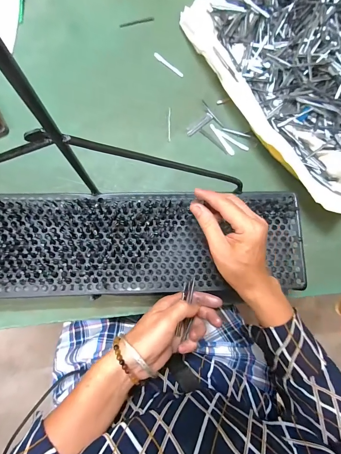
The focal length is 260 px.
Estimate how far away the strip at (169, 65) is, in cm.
48.2
